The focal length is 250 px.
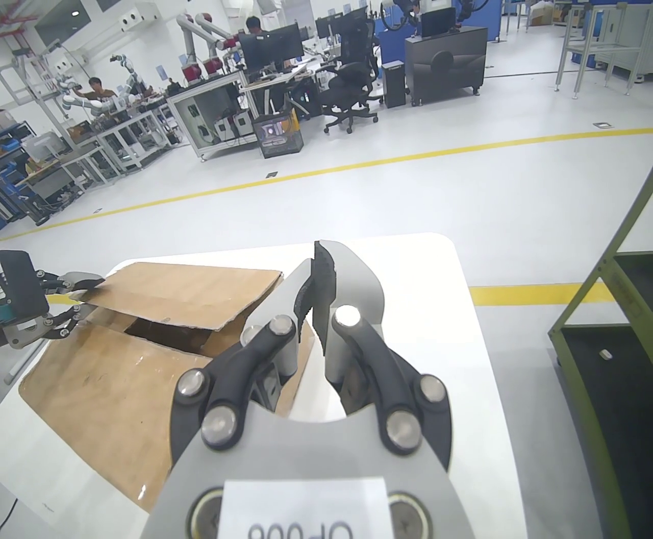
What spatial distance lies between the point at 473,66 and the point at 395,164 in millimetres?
1974

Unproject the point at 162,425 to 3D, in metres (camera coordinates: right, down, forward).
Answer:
(-0.133, 0.143, 0.198)

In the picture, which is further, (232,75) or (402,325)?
(232,75)

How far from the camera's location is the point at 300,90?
11.646 feet

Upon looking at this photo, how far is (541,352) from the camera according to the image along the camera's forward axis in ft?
2.69

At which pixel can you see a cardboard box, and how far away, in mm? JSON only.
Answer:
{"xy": [117, 389], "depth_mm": 238}

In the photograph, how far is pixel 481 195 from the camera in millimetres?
1542

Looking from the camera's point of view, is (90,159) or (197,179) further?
(90,159)

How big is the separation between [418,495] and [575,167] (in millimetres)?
2367

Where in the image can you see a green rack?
(588,287)

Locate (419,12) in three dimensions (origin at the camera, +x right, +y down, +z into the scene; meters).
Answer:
(1.204, -2.930, 2.684)

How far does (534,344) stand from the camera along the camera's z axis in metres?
0.84

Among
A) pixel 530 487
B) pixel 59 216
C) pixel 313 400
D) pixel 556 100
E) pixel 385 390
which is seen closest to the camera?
pixel 385 390

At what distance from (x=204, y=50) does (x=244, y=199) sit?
2.94m

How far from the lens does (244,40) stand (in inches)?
104.66

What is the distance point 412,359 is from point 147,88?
627.8 centimetres

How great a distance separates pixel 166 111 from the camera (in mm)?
4618

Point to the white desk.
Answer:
(420, 365)

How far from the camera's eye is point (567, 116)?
2.02 m

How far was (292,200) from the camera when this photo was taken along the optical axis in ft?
6.91
